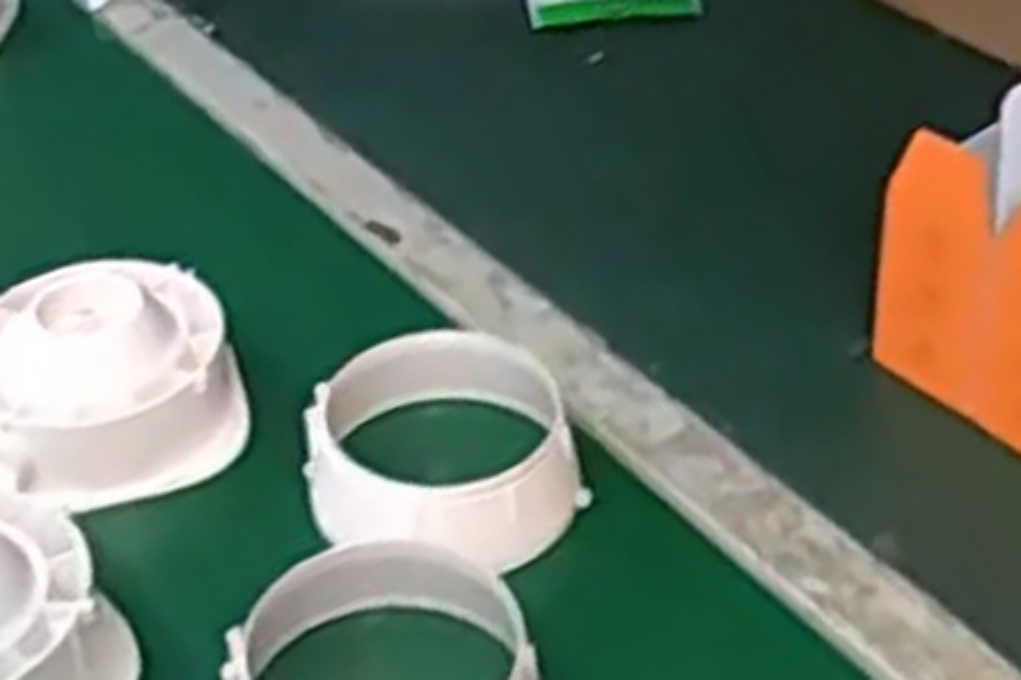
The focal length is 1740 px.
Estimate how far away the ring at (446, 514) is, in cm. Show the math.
Edge pixels: (304, 470), (581, 470)
True size ≈ 13.2 cm
Size in pixels = 581 − 304 = 277 px
Depth = focal length × true size / size in pixels = 1740 × 13.2 / 277 = 82.9 cm
